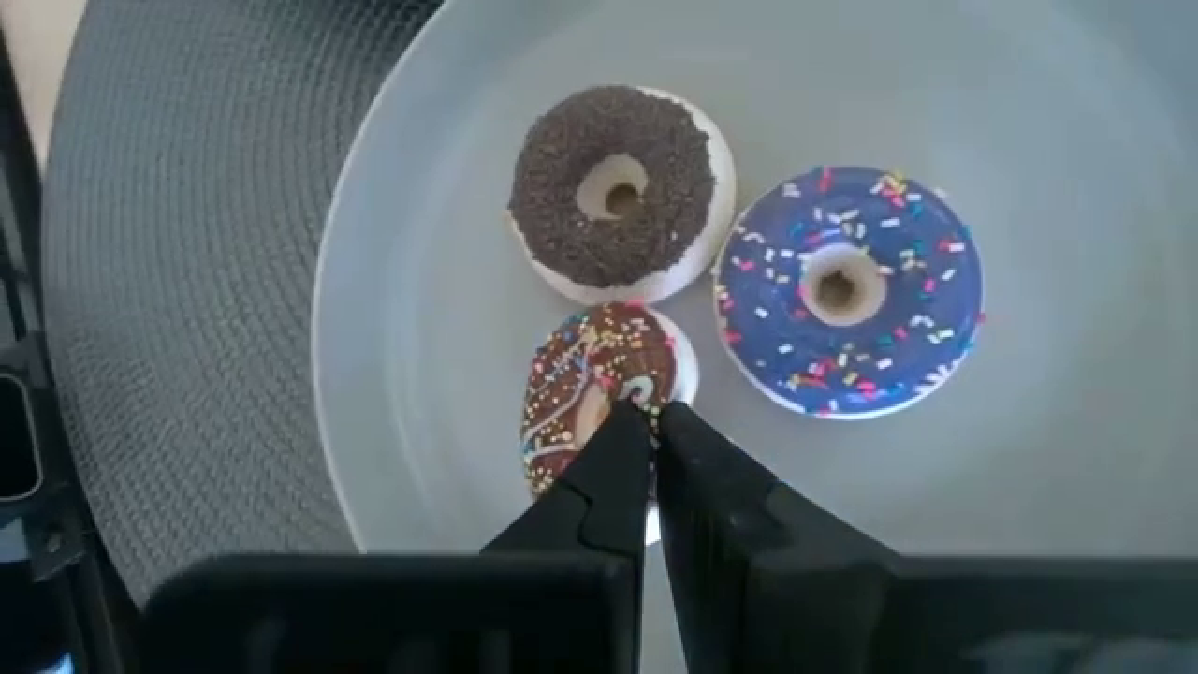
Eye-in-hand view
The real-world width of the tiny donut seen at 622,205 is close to 5 centimeters.
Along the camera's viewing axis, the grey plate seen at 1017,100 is 12 centimeters out.
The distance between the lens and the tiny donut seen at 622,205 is 13 centimeters.
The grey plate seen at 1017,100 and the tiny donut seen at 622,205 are 8 centimeters apart.
